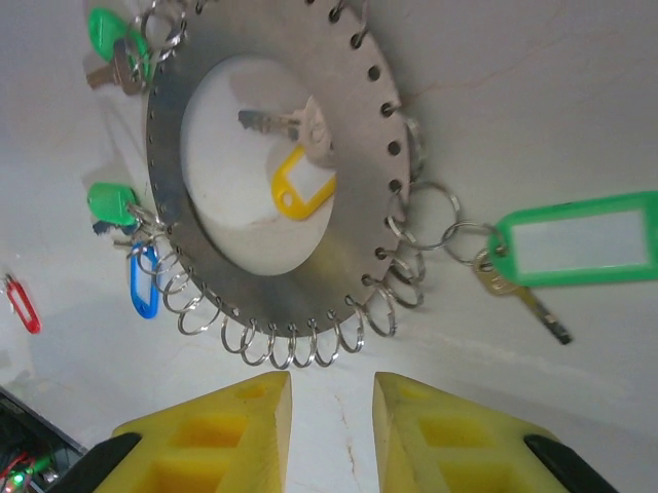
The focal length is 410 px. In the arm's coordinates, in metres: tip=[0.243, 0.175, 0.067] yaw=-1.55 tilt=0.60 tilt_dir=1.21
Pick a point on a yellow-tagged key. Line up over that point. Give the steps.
Yellow-tagged key: at (298, 190)
Going straight down, the gripper lands at: (416, 311)
Offset right in the image ~ -0.048 m
Offset up in the image ~ 0.038 m
Image right, in the arm's axes = (cos(yaw), sin(yaw)) = (cos(-1.55), sin(-1.55)) = (0.021, -1.000)
Image up, in the arm's axes = (-sin(yaw), cos(yaw)) = (1.000, 0.021)
Move = offset right * image right + offset up * image up = -0.048 * (0.021, -1.000) + 0.038 * (1.000, 0.021) = (0.037, 0.049) m
Target = tip + move = (0.243, 0.175) + (0.037, 0.049) = (0.280, 0.224) m
Length of the move = sqrt(0.037**2 + 0.049**2) = 0.061 m
Lined up to begin with (within 0.02 m)? 0.061 >= 0.02, so no
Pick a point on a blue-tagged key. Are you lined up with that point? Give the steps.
Blue-tagged key: at (144, 282)
Going straight down, the gripper lands at: (416, 311)
Offset right in the image ~ -0.158 m
Offset up in the image ~ -0.021 m, ignoring height (the point only appears above the landing spot because of the viewpoint)
Image right, in the arm's axes = (cos(yaw), sin(yaw)) = (cos(-1.55), sin(-1.55)) = (0.021, -1.000)
Image up, in the arm's axes = (-sin(yaw), cos(yaw)) = (1.000, 0.021)
Move = offset right * image right + offset up * image up = -0.158 * (0.021, -1.000) + (-0.021) * (1.000, 0.021) = (-0.024, 0.158) m
Target = tip + move = (0.243, 0.175) + (-0.024, 0.158) = (0.219, 0.333) m
Length of the move = sqrt((-0.024)**2 + 0.158**2) = 0.160 m
Lined up (within 0.02 m)? 0.160 >= 0.02, so no
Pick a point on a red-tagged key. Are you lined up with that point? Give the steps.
Red-tagged key: at (21, 303)
Going straight down, the gripper lands at: (416, 311)
Offset right in the image ~ -0.344 m
Offset up in the image ~ -0.076 m
Image right, in the arm's axes = (cos(yaw), sin(yaw)) = (cos(-1.55), sin(-1.55)) = (0.021, -1.000)
Image up, in the arm's axes = (-sin(yaw), cos(yaw)) = (1.000, 0.021)
Move = offset right * image right + offset up * image up = -0.344 * (0.021, -1.000) + (-0.076) * (1.000, 0.021) = (-0.083, 0.342) m
Target = tip + move = (0.243, 0.175) + (-0.083, 0.342) = (0.160, 0.517) m
Length of the move = sqrt((-0.083)**2 + 0.342**2) = 0.352 m
Lined up (within 0.02 m)? 0.352 >= 0.02, so no
